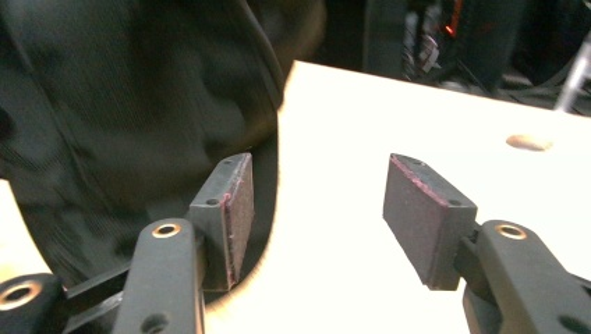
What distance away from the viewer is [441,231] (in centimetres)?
7.4

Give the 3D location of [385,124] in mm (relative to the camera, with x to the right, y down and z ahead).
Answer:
(128, -60, 428)

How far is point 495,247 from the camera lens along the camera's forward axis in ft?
0.202

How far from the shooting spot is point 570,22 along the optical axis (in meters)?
1.869

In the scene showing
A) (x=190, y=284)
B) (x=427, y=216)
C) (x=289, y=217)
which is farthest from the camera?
(x=289, y=217)

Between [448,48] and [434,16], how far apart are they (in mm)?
363

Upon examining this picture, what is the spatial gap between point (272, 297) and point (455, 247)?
0.205 meters

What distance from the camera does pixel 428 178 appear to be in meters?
0.085

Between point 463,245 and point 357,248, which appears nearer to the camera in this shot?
point 463,245

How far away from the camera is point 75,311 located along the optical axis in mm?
64

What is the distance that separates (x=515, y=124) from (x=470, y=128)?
0.183 feet

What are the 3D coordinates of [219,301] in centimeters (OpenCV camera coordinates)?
(-6.3, 11.4, 25.4)

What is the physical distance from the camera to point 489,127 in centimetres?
39.1

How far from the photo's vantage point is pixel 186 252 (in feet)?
0.203

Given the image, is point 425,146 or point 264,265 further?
point 425,146

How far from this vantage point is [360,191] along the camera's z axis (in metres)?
0.332

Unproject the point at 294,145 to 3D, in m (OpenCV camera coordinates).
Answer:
(0.000, -0.029, 0.418)

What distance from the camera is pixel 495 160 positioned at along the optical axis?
34.1 centimetres

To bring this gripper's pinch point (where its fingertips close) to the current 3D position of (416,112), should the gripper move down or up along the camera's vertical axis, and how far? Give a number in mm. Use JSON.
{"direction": "up", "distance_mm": 87}

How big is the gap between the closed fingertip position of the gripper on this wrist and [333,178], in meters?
0.245

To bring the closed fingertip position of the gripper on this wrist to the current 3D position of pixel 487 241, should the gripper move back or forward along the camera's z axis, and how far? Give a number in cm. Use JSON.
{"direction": "back", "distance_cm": 4.8}

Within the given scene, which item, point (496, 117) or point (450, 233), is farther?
point (496, 117)

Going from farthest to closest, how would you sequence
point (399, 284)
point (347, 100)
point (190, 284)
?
point (347, 100), point (399, 284), point (190, 284)

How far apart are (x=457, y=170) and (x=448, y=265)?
0.298 m

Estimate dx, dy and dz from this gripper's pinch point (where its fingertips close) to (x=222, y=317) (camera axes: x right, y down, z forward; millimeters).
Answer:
(-67, 115, 130)

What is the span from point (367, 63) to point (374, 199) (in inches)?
90.56

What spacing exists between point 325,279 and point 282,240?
6.0cm
